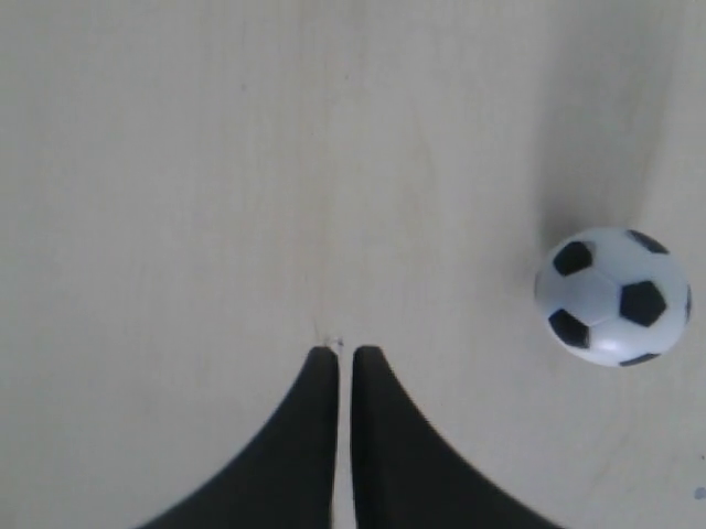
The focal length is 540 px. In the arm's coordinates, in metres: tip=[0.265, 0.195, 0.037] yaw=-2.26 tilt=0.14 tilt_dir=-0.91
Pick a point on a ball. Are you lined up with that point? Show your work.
Ball: pixel (611, 289)
Going straight down, the gripper lands at: (343, 319)
Offset right in the picture ≈ 0.060 m
Offset up in the picture ≈ 0.021 m
Picture right, in the arm's axes = (cos(yaw), sin(yaw)) = (cos(-2.26), sin(-2.26)) = (-0.636, -0.772)
Picture up, in the arm's axes = (-sin(yaw), cos(yaw)) = (0.772, -0.636)
Move = offset right * picture right + offset up * picture up = 0.060 * (-0.636, -0.772) + 0.021 * (0.772, -0.636) = (-0.022, -0.060) m
Target = tip + move = (0.265, 0.195) + (-0.022, -0.060) = (0.243, 0.135) m
Length of the move = sqrt((-0.022)^2 + (-0.060)^2) = 0.064 m
Lined up (within 0.02 m)? 0.064 >= 0.02, so no
